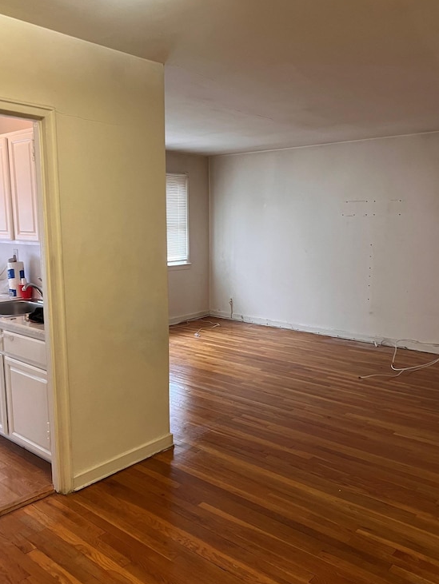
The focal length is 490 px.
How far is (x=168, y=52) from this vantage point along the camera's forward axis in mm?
2819

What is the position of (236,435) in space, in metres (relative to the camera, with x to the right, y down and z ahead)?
(0.12, 1.05, 3.59)

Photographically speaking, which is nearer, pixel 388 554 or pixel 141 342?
pixel 388 554

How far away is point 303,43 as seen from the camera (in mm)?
2680

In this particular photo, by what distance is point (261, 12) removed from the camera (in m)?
2.29

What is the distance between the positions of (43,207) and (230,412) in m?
2.27

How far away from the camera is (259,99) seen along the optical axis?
387 centimetres

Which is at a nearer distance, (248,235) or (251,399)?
(251,399)

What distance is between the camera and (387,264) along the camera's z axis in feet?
19.4

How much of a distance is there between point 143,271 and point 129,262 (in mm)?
123

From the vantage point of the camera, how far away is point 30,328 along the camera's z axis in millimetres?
2993

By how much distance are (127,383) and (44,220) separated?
1122 mm

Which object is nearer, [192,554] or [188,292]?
[192,554]

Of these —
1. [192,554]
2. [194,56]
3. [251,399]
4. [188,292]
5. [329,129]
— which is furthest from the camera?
[188,292]

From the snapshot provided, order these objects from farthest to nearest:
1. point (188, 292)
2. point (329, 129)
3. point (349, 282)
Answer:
point (188, 292) → point (349, 282) → point (329, 129)

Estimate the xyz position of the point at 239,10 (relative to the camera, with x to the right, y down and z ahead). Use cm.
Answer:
(9, -130, 227)

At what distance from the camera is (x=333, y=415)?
3.96 meters

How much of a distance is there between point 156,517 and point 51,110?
7.20ft

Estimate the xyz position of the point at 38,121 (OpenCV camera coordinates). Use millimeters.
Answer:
(-935, -885, 2543)

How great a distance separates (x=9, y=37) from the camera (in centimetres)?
234

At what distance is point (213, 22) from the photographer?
2405 mm

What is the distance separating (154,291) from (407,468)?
1.97 meters

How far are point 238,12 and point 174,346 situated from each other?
4.30 metres
